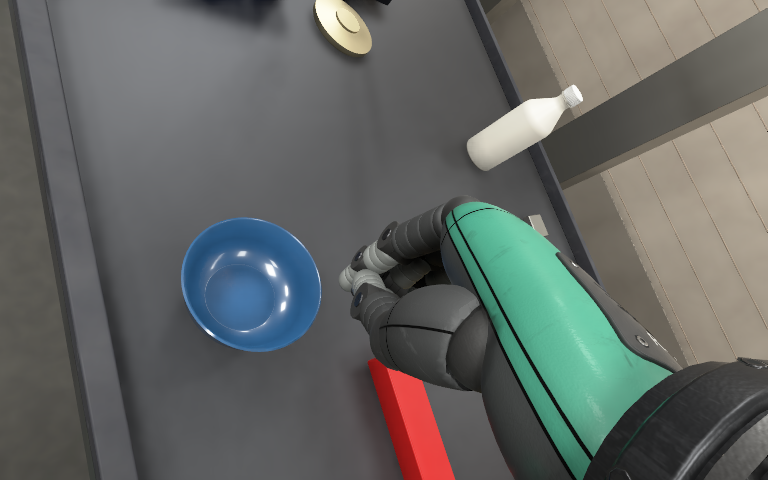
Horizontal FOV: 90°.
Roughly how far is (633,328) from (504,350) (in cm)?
2.9

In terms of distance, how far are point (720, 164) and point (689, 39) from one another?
34.23 inches

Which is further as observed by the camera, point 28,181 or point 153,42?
point 28,181

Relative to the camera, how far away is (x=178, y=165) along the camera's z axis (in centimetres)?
38.4

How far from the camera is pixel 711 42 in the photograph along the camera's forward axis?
3.087ft

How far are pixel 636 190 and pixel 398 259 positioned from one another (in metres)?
3.351

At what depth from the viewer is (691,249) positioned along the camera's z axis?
272.1cm

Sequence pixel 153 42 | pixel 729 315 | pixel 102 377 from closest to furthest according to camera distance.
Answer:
pixel 102 377, pixel 153 42, pixel 729 315

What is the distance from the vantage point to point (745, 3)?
2402 mm

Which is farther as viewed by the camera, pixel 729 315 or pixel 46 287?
pixel 729 315

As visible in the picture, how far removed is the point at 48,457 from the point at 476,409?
0.952 m

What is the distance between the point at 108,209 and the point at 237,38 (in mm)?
284

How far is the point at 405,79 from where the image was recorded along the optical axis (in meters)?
0.715

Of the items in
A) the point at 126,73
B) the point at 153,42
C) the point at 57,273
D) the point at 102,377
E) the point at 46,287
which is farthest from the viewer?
the point at 46,287

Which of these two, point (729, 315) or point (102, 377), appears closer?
point (102, 377)

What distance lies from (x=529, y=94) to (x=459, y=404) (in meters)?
3.449

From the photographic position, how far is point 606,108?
1.115 metres

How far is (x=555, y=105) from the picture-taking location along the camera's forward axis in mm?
656

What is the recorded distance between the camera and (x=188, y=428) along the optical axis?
1.026ft

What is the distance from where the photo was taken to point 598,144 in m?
1.140

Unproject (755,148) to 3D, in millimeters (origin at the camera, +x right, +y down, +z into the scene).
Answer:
(2342, -577, 2439)

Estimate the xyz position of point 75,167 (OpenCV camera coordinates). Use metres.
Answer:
(-0.239, -0.056, 0.300)

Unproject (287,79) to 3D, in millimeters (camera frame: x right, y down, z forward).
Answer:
(-130, -216, 521)
